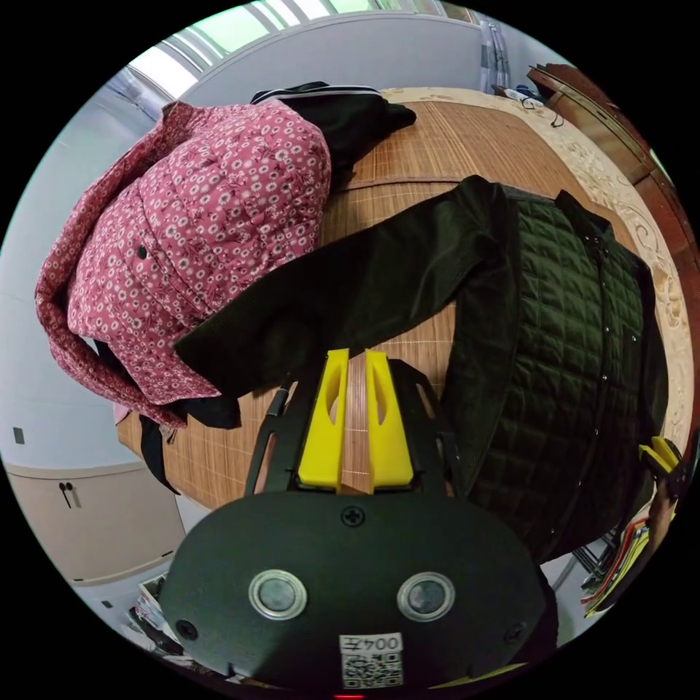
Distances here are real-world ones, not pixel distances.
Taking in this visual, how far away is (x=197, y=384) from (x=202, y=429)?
0.179 meters

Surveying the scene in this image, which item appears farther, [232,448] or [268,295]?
[232,448]

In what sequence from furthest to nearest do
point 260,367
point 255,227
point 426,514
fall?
point 260,367 → point 255,227 → point 426,514

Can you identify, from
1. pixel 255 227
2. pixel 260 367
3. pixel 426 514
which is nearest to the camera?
pixel 426 514

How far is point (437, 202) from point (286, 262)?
0.310 m

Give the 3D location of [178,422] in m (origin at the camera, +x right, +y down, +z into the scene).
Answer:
(-0.440, 0.167, 0.394)

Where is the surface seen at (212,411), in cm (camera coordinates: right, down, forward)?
(-29.3, 11.6, 36.7)

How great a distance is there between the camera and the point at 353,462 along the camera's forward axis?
0.299 meters

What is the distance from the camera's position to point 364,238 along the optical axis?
0.326m

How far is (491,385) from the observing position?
0.251m

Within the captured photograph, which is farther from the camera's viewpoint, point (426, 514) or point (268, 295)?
point (268, 295)

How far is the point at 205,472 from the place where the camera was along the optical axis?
0.382 metres

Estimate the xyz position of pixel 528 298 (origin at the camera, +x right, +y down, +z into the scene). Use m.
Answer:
(0.282, -0.092, 0.248)

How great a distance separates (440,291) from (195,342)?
0.347m

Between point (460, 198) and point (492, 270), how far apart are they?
17.5cm

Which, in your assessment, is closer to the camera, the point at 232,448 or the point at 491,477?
the point at 491,477

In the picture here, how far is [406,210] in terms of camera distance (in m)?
0.327

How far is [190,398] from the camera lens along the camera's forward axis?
1.267 feet

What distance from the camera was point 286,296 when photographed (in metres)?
0.268

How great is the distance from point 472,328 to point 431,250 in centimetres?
14.9

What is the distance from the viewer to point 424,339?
30.0 cm

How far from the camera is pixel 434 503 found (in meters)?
0.048

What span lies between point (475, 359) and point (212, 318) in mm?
361
